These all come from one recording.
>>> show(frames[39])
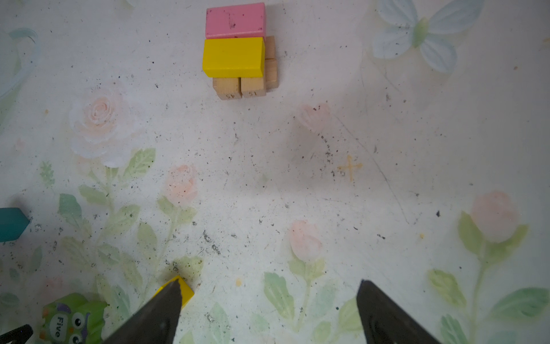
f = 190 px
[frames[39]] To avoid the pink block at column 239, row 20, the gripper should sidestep right.
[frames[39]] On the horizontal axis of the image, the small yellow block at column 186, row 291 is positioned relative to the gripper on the left.
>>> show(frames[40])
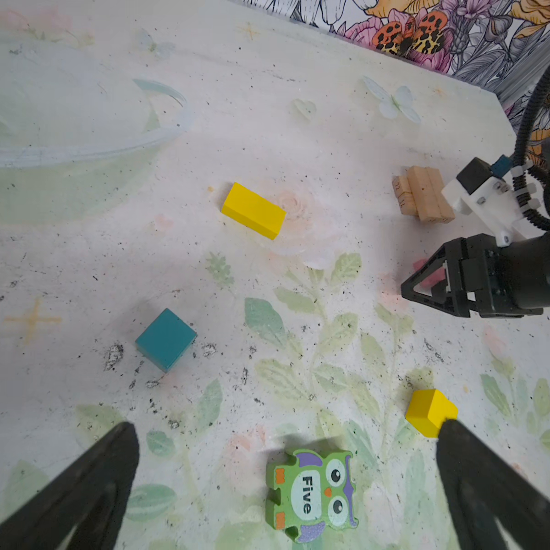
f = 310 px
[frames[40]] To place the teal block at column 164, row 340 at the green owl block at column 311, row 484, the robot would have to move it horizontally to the right in the image.
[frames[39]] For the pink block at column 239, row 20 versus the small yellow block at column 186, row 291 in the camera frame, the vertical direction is up.
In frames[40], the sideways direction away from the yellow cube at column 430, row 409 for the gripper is left.
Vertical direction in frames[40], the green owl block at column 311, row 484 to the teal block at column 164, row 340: up.
